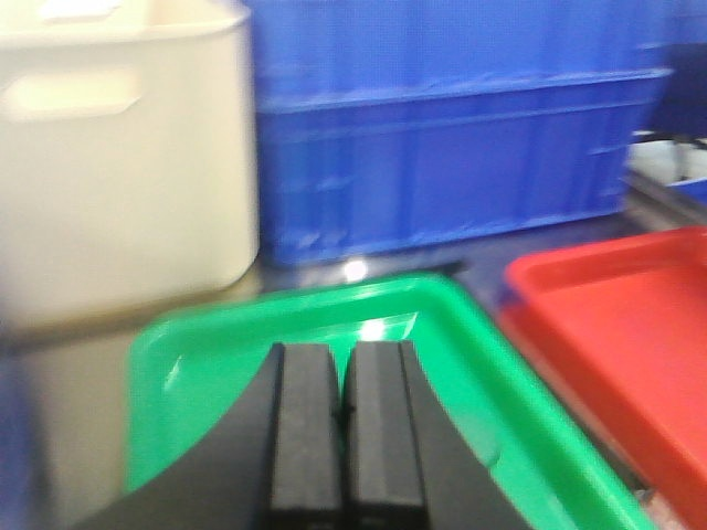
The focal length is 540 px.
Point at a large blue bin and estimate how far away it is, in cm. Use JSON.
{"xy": [383, 173], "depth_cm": 51.0}
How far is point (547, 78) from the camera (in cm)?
51.0
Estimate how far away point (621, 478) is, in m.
0.34
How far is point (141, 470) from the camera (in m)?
0.30
